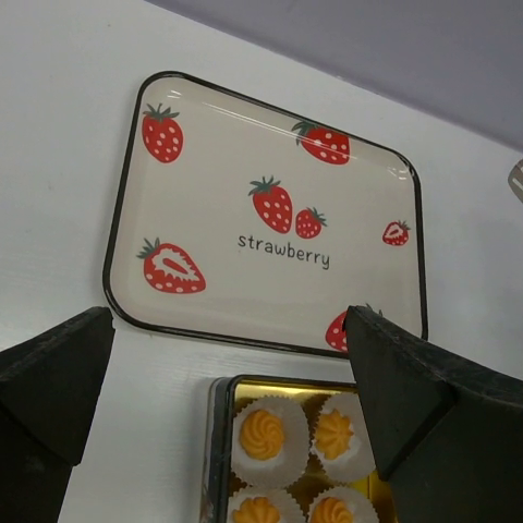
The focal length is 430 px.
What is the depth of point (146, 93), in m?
0.421
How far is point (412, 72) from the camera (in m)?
0.541
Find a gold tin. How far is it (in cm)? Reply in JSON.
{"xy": [231, 394], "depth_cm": 33.7}
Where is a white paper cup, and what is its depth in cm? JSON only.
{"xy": [277, 473], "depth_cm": 36.5}
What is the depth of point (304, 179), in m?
0.480
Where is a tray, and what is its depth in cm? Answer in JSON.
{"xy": [265, 220], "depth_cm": 44.5}
